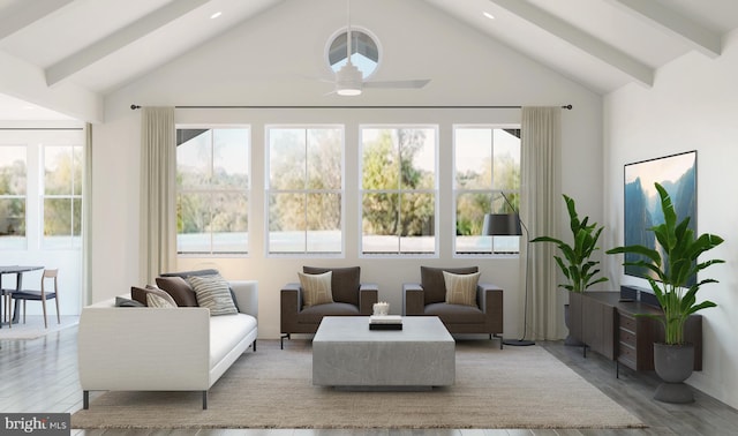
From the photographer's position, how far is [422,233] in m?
9.06

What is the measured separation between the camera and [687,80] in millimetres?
6469

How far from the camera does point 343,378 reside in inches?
235

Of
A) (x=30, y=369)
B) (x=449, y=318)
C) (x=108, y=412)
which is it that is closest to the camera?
(x=108, y=412)

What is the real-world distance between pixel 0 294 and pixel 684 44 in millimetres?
8290

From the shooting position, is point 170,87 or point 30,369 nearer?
point 30,369

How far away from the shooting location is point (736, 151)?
5594 millimetres

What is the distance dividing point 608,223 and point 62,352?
6514mm

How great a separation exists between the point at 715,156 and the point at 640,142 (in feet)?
5.74

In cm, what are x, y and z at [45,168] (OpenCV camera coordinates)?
(-484, -73, 1052)

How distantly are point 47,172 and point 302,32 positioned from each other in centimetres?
462

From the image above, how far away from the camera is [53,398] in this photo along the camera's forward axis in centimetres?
573

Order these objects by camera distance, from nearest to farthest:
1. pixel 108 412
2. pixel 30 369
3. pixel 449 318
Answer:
pixel 108 412, pixel 30 369, pixel 449 318

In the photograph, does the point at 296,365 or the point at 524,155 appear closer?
the point at 296,365

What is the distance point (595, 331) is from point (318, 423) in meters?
3.38

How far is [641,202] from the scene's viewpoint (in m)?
7.47

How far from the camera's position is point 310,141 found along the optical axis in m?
9.08

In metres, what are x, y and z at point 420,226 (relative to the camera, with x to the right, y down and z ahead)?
(0.66, 0.11, 9.06)

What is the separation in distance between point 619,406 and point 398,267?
12.5 ft

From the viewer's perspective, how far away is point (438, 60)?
888 cm

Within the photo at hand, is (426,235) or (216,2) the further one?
(426,235)

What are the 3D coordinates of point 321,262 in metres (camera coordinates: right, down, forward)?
(-0.61, 0.56, 8.91)

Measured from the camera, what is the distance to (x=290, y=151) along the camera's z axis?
908 centimetres
